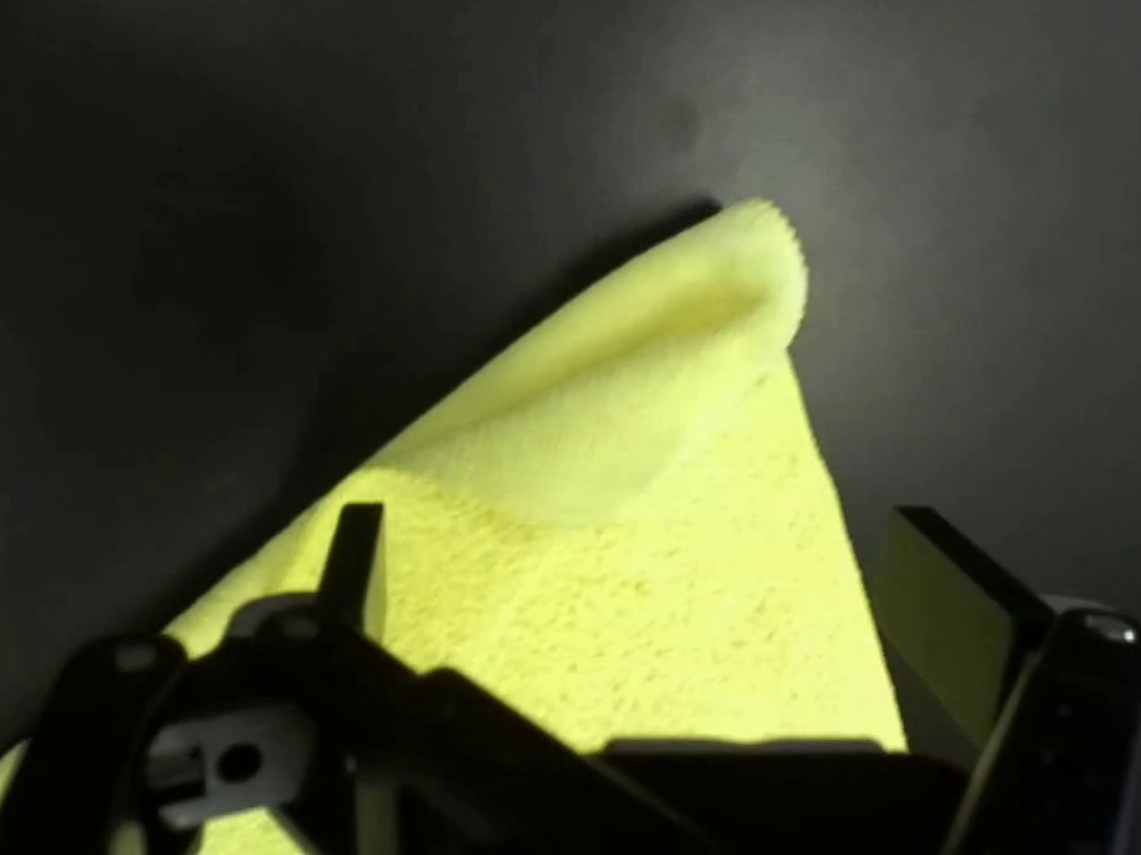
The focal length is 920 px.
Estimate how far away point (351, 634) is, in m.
0.115
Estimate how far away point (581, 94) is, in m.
0.197
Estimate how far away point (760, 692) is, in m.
0.241
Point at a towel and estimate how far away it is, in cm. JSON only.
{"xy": [622, 571], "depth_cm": 22.3}
